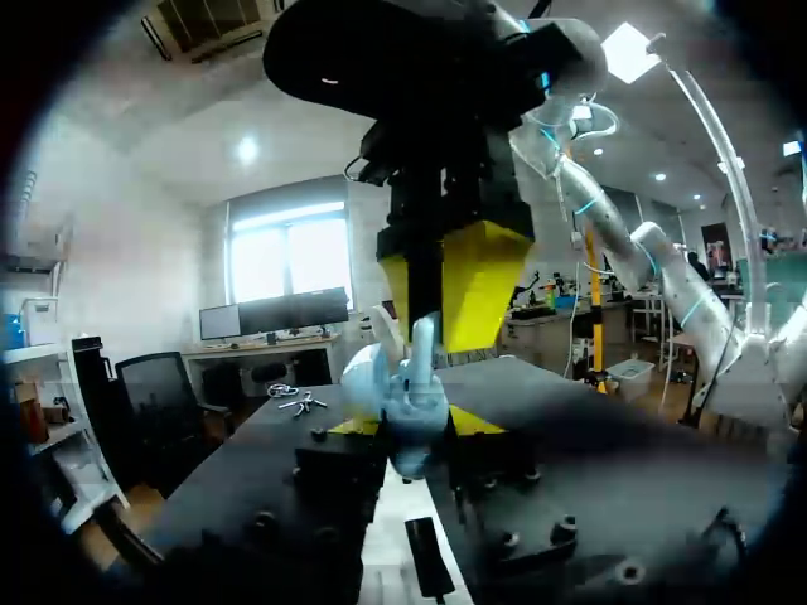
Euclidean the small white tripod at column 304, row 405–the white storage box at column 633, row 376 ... 1770 millimetres
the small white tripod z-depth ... 523 millimetres
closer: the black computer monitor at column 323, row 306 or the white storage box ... the white storage box
